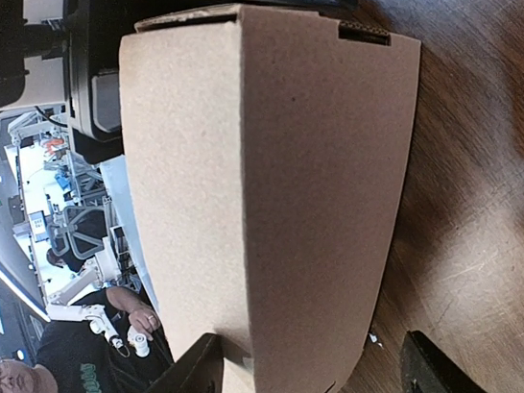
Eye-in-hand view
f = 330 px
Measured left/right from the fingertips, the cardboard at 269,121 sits 0.4 inches to the left.
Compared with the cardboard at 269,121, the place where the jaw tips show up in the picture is lower.
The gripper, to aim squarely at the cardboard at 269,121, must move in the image up.
